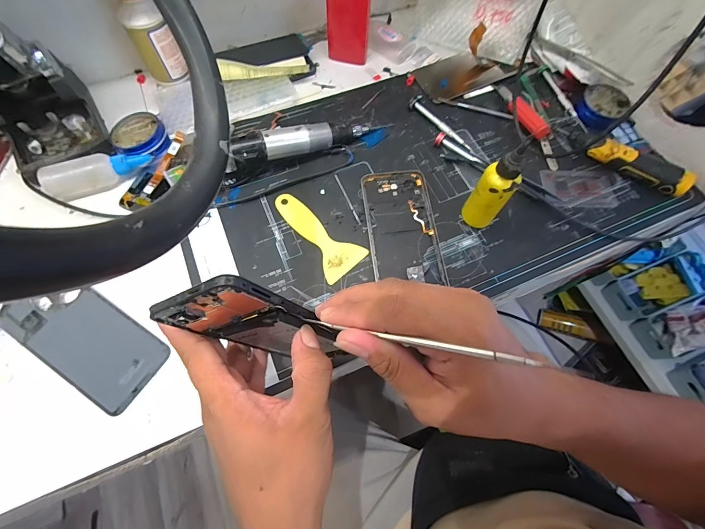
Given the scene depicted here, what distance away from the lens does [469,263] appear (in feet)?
1.198

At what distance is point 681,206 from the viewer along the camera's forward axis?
1.342 ft

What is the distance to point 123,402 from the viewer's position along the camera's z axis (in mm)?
307

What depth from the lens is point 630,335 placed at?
805mm

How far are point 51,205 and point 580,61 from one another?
67.2 centimetres

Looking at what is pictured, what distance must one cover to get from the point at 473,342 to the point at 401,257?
20.7 centimetres

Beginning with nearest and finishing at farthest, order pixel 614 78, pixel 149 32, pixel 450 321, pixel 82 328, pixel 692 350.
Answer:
pixel 450 321
pixel 82 328
pixel 149 32
pixel 614 78
pixel 692 350

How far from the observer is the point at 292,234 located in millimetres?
376

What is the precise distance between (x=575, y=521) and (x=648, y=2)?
1.790ft

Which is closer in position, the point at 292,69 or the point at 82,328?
the point at 82,328

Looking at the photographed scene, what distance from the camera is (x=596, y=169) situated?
1.352 ft

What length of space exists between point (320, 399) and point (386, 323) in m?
0.064

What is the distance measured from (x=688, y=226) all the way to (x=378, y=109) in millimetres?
425

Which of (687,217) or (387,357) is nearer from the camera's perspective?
(387,357)

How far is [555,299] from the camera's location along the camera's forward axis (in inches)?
40.68

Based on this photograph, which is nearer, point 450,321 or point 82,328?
point 450,321

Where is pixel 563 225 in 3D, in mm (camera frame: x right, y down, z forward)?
(245, -45, 384)

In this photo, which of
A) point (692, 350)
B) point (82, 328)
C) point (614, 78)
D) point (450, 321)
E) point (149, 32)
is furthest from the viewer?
point (692, 350)

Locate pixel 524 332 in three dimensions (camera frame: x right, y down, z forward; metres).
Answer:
(0.294, 0.116, 0.566)

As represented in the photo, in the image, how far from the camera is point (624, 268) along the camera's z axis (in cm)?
84.1

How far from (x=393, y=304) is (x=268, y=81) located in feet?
1.304

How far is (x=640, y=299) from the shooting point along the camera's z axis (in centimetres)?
81.1

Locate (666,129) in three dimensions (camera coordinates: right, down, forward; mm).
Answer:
(383, -164, 405)
